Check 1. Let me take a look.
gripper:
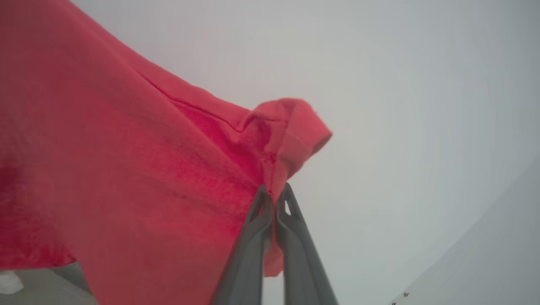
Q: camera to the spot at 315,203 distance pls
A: about 43.4 cm
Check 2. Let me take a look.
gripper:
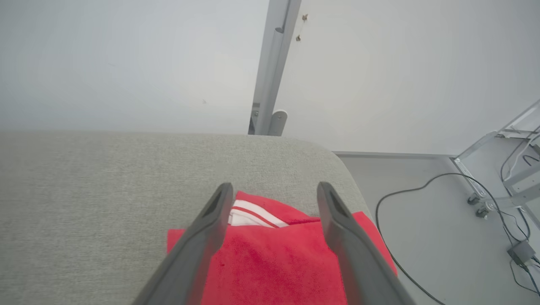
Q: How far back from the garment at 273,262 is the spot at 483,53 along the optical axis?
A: about 40.2 cm
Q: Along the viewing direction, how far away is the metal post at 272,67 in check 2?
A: about 47.9 cm
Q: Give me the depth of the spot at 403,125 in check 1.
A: about 40.5 cm
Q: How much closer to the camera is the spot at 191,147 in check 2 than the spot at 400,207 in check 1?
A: 13.4 cm
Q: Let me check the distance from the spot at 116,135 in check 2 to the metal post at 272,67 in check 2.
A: about 33.8 cm
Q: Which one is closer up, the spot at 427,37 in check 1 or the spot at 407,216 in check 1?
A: the spot at 427,37 in check 1
